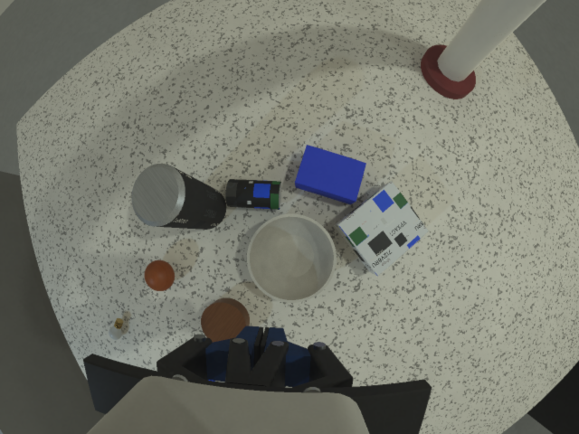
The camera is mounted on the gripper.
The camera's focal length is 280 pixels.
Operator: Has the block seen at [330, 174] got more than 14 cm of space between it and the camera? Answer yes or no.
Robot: yes
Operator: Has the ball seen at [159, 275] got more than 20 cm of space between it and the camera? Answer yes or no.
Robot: yes
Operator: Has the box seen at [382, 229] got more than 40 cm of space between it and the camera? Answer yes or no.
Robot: no
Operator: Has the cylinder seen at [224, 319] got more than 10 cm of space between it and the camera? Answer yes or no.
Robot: yes
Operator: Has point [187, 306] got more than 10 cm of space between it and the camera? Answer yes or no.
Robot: yes
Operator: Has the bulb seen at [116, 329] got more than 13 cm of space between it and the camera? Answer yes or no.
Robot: yes
